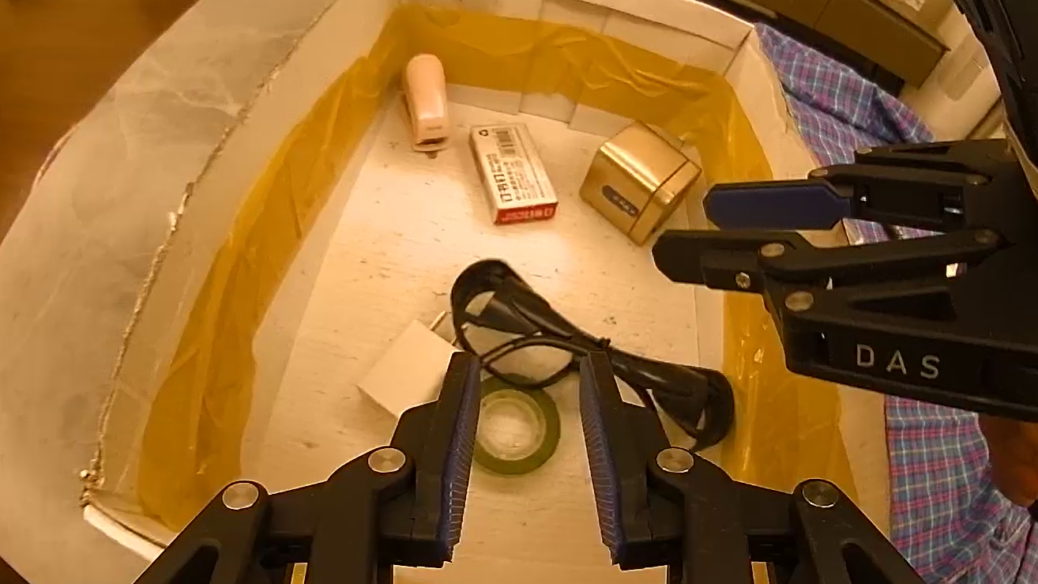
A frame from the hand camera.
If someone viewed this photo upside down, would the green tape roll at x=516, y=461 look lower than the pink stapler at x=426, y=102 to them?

No

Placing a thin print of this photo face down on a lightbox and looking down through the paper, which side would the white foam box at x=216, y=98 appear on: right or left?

Right

